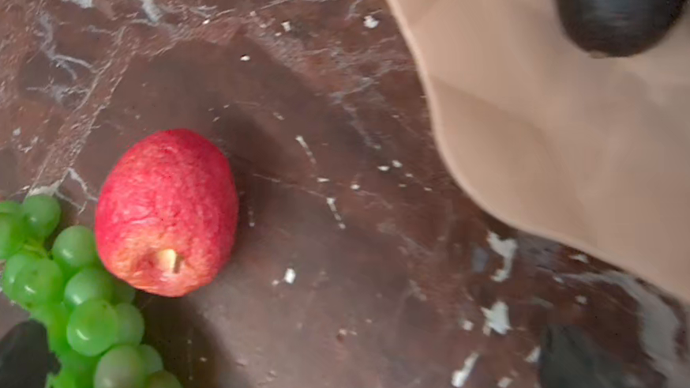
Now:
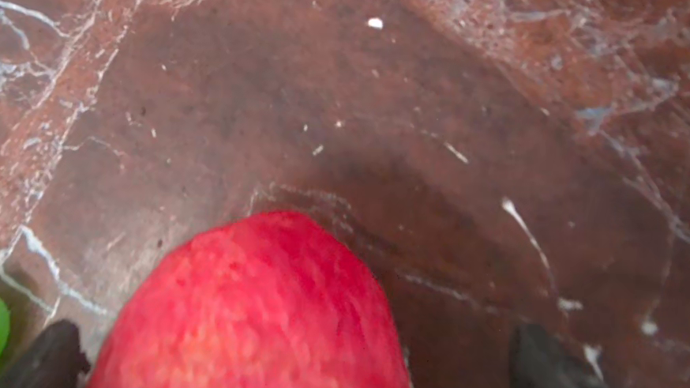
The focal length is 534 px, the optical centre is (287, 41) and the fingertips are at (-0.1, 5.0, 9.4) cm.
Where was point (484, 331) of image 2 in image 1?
[285, 195]
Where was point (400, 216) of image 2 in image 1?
[251, 146]
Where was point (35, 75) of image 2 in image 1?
[79, 92]
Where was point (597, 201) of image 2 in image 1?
[336, 132]
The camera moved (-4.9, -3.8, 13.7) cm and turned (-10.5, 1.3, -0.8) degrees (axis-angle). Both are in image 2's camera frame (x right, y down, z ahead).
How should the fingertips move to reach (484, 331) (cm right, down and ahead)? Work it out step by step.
Match in image 1: (285, 195)
Lens distortion: small
With the camera's turn undone = (285, 195) rotated by (10.5, -1.3, 0.8) degrees = (272, 93)
Parallax in y = 93 − 331 = -238 px
Pixels from centre = 93 − 41 = 52 px
Depth = (focal length × move down − pixels from centre × move ahead) / parallax = (534 × (-3.8) − 52 × 13.7) / (-238) = (-2029.2 − 712.4) / (-238) = -2741.6 / (-238) = 11.5 cm
Right of the camera ≈ 4.3 cm
Down from the camera ≈ 5.8 cm
From the fingertips = (right, down, depth) − fingertips = (4.3, 5.8, 11.5) − (-0.1, 5.0, 9.4) = (4.4, 0.8, 2.1) cm
Between the fingers? maybe
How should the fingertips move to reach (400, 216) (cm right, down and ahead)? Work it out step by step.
Match in image 1: (251, 146)
Lens distortion: small
With the camera's turn undone = (251, 146) rotated by (10.5, -1.3, 0.8) degrees = (239, 46)
Parallax in y = 46 − 216 = -170 px
Pixels from centre = 46 − 41 = 5 px
Depth = (focal length × move down − pixels from centre × move ahead) / parallax = (534 × (-3.8) − 5 × 13.7) / (-170) = (-2029.2 − 68.5) / (-170) = -2097.7 / (-170) = 12.3 cm
Right of the camera ≈ 2.6 cm
Down from the camera ≈ 3.8 cm
From the fingertips = (right, down, depth) − fingertips = (2.6, 3.8, 12.3) − (-0.1, 5.0, 9.4) = (2.7, -1.2, 2.9) cm
Between the fingers? no
